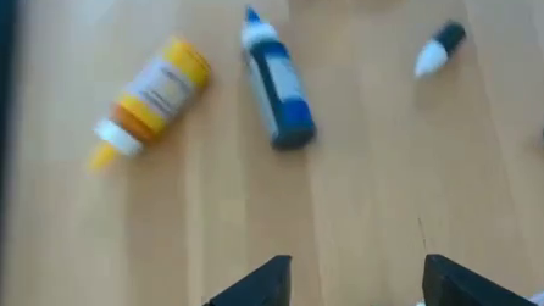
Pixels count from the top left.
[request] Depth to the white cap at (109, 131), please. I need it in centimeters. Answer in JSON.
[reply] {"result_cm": 28.7}
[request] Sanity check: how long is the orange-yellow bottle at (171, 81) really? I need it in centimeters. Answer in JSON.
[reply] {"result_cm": 11.7}
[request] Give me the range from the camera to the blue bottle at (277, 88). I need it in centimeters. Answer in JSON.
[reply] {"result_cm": 27.9}
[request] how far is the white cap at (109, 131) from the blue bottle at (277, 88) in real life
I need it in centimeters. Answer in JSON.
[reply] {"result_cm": 12.7}
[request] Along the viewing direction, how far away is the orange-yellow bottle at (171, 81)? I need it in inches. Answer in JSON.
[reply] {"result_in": 11.5}
